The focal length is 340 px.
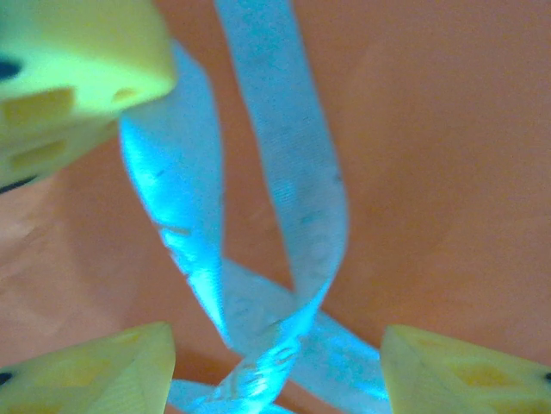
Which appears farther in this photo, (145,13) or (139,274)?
(139,274)

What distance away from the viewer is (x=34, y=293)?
0.589 ft

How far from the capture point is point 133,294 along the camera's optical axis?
158mm

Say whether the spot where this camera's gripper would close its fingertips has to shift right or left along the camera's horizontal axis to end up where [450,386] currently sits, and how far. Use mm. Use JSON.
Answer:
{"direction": "right", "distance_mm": 31}

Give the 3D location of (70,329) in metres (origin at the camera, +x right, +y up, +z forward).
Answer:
(-0.107, -0.062, 0.174)

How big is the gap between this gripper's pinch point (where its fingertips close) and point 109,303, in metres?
0.11

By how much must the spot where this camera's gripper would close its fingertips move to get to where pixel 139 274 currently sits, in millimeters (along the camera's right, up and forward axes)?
(-63, 6, 62)

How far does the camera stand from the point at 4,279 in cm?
18.3

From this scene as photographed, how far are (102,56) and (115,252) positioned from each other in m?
0.13

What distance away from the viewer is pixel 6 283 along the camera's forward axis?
183 mm

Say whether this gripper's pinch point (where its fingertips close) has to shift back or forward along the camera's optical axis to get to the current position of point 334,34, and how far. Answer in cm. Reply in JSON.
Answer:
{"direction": "forward", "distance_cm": 1.8}

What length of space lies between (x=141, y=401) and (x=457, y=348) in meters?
0.07

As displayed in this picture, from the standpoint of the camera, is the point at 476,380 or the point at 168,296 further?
the point at 168,296

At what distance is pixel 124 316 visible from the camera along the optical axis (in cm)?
16.0

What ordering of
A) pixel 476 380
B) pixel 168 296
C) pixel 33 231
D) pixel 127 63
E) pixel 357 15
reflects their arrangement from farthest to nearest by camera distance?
pixel 33 231, pixel 168 296, pixel 357 15, pixel 476 380, pixel 127 63

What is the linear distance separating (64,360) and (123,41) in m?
0.06

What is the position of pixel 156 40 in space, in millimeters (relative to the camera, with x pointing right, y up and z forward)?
(-22, 31, 62)

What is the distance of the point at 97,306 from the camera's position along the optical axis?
0.17 m

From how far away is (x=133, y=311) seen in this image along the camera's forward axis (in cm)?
15.7

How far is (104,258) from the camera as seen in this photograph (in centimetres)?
16.2

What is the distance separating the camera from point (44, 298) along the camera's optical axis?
178 mm

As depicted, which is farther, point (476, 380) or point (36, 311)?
point (36, 311)

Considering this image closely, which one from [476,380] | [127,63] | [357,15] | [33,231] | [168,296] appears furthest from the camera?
[33,231]

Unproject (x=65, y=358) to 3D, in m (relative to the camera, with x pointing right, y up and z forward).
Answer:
(-0.044, -0.031, 0.071)

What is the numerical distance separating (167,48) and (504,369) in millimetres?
92

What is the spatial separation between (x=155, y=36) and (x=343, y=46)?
0.230 feet

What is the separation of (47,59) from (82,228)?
0.14m
